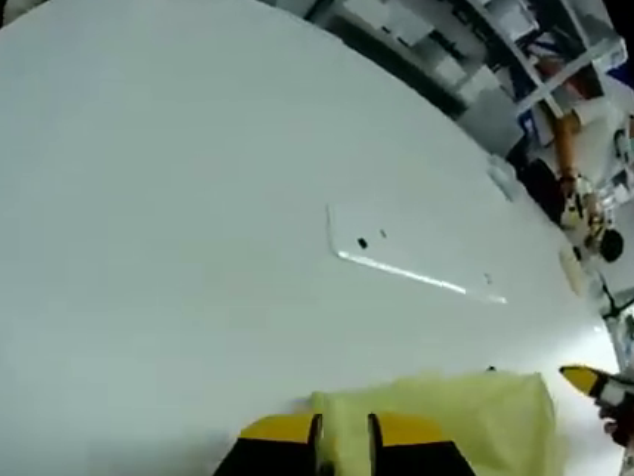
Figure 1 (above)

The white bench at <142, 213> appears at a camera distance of 0.170 m.
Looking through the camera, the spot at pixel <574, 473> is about 0.266 m away.
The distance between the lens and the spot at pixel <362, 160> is 0.353 m.
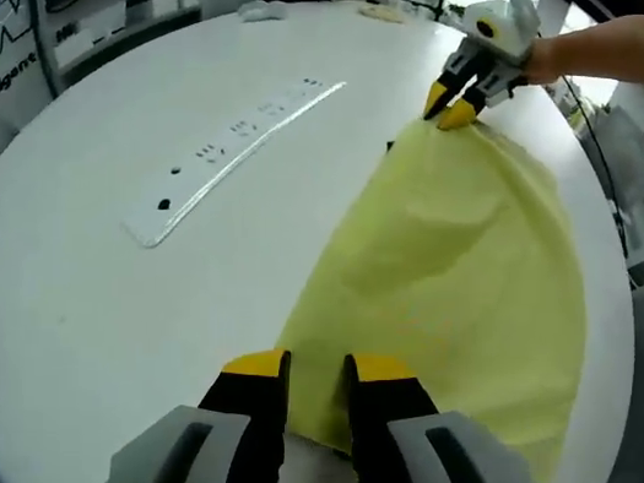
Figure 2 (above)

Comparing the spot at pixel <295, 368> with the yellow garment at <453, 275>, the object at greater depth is the yellow garment at <453, 275>.
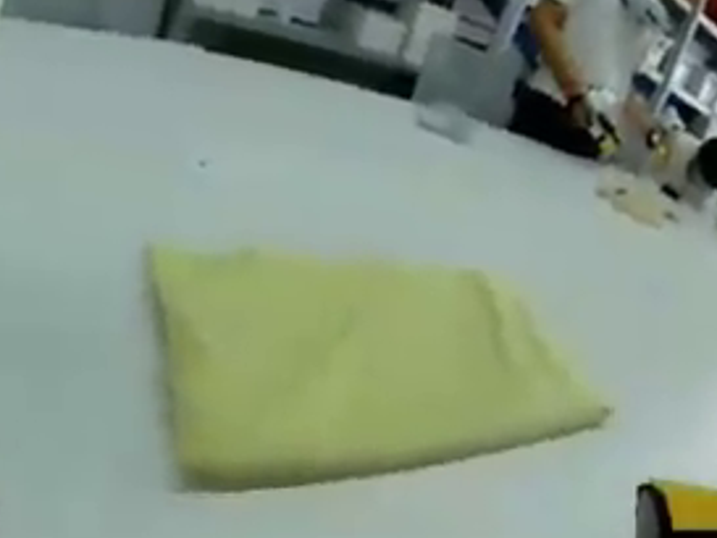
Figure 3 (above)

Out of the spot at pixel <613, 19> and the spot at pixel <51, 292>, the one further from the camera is the spot at pixel <613, 19>.
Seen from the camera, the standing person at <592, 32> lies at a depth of 1.486 m.
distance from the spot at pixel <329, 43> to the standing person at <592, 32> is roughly 1.162 m
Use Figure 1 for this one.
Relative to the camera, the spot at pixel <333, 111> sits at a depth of 0.385 m.
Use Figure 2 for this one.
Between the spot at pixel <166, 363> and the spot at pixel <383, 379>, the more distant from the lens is the spot at pixel <166, 363>.
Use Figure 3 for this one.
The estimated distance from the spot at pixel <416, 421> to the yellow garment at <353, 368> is 0.058 m.
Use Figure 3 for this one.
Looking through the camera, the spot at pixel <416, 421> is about 0.359 m away.
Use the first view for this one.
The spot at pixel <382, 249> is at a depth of 0.279 m.
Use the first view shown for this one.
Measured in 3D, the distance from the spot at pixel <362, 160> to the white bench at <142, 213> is 0.252 m.
